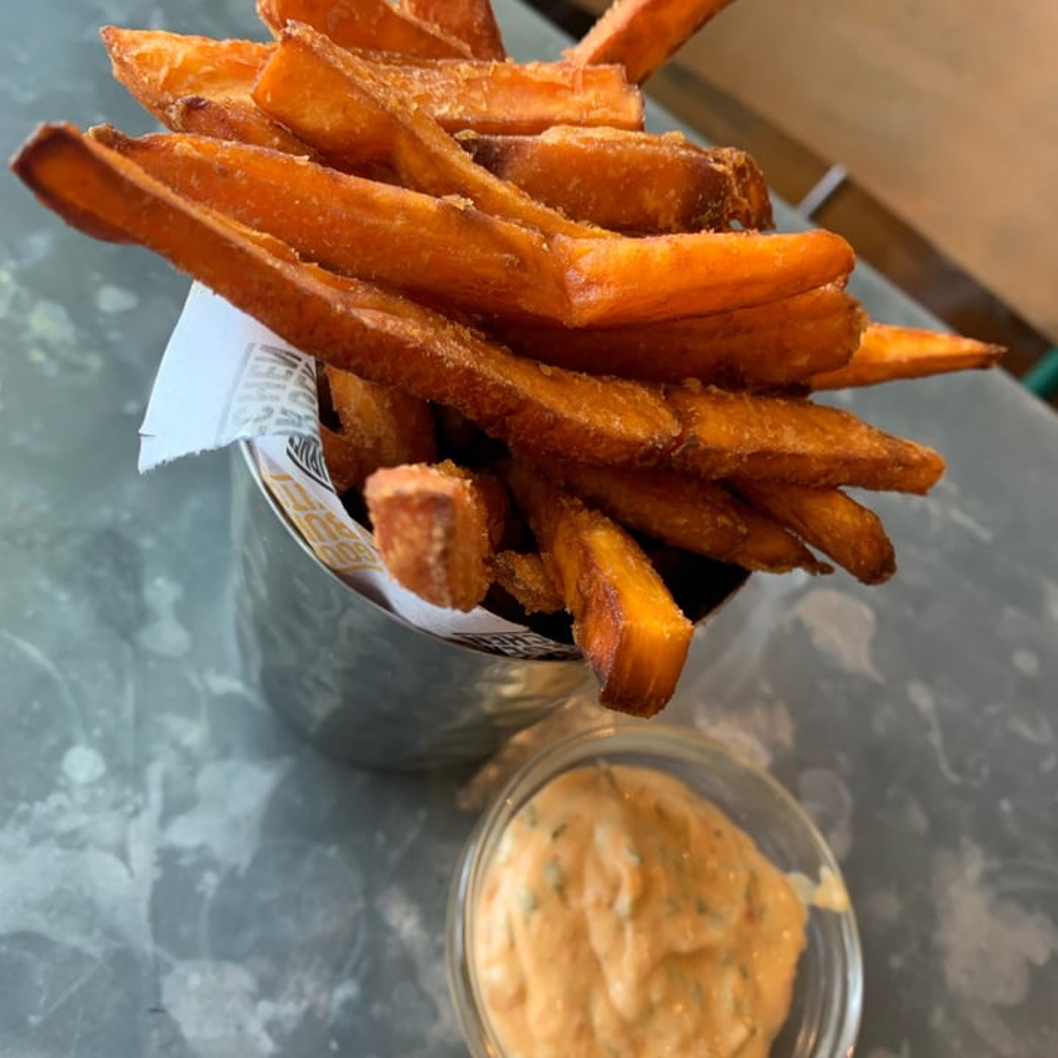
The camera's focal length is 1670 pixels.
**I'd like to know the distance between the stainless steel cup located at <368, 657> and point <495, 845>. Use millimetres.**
53 mm.

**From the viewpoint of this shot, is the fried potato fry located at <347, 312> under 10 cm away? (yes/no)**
No.

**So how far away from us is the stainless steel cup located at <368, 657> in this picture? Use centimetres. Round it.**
26 cm.

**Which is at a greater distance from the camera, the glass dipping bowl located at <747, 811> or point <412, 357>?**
The glass dipping bowl located at <747, 811>.

